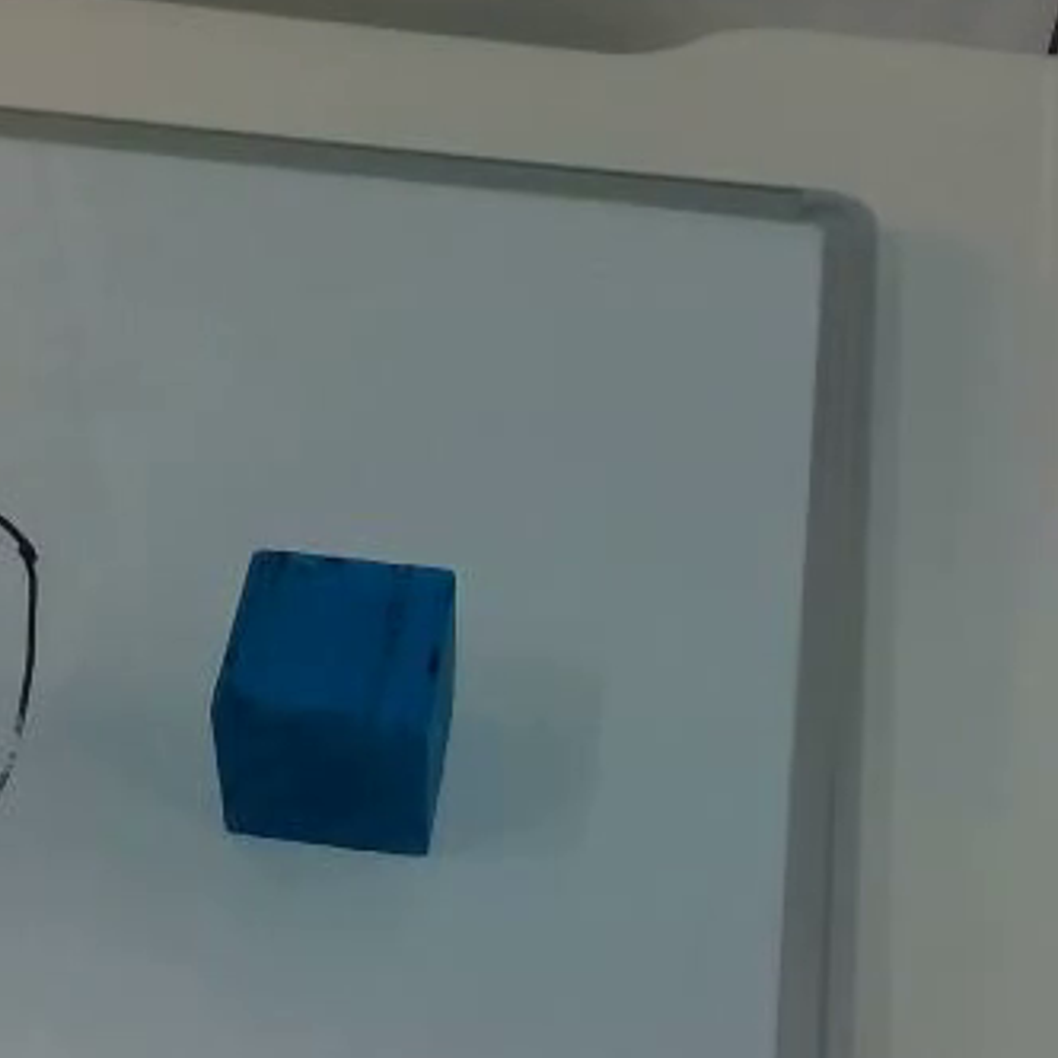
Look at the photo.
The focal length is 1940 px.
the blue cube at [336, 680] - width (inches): 2.1
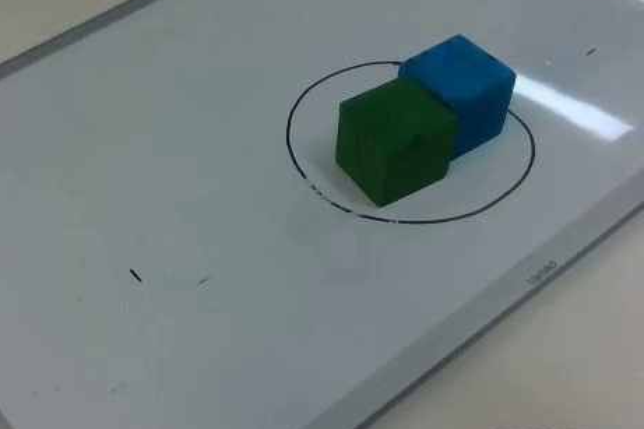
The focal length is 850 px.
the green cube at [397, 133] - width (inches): 3.0
